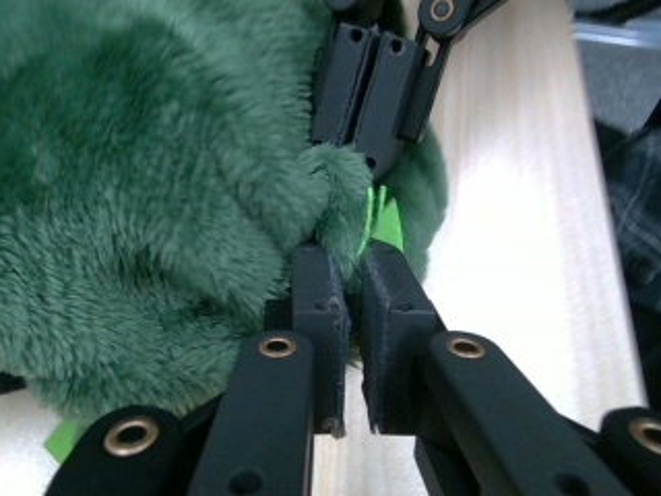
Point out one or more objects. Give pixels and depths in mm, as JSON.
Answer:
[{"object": "green fur", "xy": [104, 197], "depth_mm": 83}]

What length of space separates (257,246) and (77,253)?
34 millimetres

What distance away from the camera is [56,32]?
82mm

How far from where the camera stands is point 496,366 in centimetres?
6.4

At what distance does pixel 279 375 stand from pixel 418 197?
0.066 metres

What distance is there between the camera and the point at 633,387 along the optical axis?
0.462 ft

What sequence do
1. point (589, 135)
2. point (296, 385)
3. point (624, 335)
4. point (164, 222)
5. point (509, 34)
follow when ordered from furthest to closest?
point (509, 34), point (589, 135), point (624, 335), point (164, 222), point (296, 385)

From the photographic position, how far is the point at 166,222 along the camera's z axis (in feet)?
0.275

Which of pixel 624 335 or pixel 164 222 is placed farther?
pixel 624 335

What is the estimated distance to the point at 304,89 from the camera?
0.095 metres

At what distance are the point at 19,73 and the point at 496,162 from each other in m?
0.154

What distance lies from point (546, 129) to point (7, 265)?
0.187 meters

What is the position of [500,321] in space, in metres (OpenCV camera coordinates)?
(0.054, 0.023, 0.147)

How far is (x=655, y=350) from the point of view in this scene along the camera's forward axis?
23.4 cm

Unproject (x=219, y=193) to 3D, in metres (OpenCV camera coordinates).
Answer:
(-0.022, -0.011, 0.086)

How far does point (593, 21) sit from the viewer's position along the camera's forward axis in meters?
1.142

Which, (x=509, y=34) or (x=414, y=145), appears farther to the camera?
(x=509, y=34)

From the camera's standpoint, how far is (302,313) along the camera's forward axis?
0.241 feet
